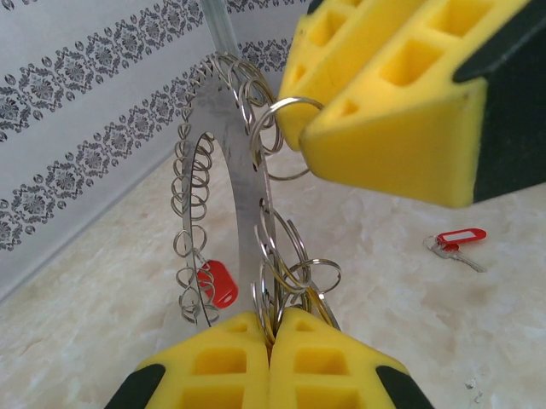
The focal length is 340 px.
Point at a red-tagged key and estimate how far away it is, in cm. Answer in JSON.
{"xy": [467, 234], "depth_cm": 35.9}
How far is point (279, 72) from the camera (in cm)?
76.5
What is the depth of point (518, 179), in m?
0.075
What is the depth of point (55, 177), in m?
0.542
